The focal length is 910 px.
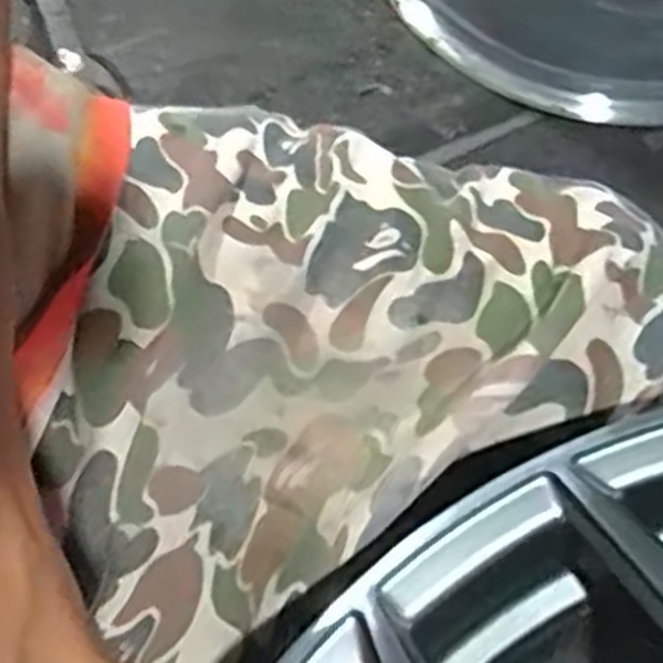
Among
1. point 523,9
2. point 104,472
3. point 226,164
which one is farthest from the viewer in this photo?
point 523,9

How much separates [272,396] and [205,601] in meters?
0.093

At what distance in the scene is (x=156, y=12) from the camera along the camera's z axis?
764mm

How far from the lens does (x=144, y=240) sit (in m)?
0.378

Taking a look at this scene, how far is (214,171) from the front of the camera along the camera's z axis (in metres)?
0.393

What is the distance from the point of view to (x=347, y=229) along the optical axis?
0.399m

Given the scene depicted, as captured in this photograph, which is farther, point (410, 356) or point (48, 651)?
point (410, 356)

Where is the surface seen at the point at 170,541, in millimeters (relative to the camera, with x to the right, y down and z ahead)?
(-69, 86, 412)

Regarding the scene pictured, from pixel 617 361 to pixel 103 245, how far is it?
0.739 feet

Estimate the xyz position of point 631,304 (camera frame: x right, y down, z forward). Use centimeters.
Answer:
(13.2, -1.4, 41.2)

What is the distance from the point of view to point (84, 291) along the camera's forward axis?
0.368 meters

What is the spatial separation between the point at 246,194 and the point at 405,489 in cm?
14.0

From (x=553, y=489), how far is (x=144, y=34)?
1.795 feet

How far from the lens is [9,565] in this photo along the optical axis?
22.7 centimetres

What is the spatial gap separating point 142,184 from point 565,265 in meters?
0.186

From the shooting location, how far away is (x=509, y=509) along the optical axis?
38.8cm

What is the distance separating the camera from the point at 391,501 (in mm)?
402

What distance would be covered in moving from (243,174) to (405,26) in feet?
1.339

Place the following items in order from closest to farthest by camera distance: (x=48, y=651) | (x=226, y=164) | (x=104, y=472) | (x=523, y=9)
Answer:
(x=48, y=651), (x=104, y=472), (x=226, y=164), (x=523, y=9)

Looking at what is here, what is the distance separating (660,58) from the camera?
25.87 inches

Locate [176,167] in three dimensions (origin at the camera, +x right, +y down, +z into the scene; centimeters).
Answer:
(-6.8, -7.2, 39.2)

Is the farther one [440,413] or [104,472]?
[440,413]

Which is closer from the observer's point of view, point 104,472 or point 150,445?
point 104,472
